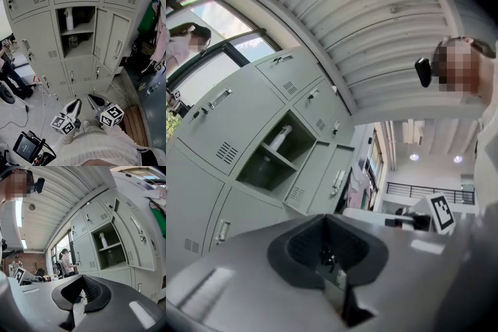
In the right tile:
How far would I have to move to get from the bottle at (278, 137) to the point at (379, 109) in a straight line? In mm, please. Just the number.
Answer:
1606
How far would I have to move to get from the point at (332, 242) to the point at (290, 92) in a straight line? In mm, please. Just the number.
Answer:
619
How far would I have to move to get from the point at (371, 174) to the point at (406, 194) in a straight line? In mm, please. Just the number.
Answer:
2354
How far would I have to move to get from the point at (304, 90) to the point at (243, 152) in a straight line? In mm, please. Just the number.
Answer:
477
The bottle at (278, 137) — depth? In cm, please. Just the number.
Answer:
49.6
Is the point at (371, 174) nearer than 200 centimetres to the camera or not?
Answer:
No
